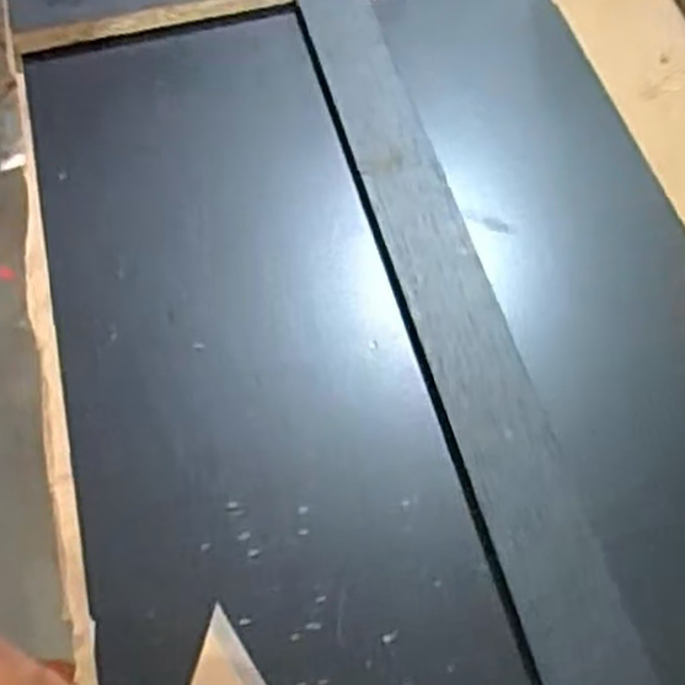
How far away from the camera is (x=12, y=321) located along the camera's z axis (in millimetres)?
1625

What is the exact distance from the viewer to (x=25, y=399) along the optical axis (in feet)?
5.239

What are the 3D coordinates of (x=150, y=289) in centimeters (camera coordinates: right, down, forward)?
(-11.4, -3.0, 56.2)

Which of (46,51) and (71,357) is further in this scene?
(46,51)

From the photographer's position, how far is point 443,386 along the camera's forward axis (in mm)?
476

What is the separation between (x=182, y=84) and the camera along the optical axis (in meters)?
0.662

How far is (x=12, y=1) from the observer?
0.679 m

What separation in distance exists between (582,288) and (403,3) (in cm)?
28.2

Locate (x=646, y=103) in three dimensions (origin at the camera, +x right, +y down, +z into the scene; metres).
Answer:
(0.209, -0.163, 0.603)

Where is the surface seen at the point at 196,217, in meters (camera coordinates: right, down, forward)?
(-0.091, -0.078, 0.590)

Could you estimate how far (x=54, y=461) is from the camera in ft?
1.618

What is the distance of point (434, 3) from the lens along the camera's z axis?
2.227 feet

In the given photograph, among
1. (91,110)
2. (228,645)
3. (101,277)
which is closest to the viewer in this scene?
(228,645)

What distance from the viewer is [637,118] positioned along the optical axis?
60.0 cm

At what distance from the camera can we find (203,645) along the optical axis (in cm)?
41.1

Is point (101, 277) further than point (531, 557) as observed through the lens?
Yes

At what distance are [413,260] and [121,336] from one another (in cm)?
17.9

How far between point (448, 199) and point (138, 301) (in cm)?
19.8

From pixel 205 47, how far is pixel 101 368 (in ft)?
0.899

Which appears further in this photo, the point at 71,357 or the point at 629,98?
the point at 629,98

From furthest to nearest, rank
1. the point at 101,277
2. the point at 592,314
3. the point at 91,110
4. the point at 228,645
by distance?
the point at 91,110
the point at 101,277
the point at 592,314
the point at 228,645

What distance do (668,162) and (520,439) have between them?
0.794 feet

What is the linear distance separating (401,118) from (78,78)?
0.766ft
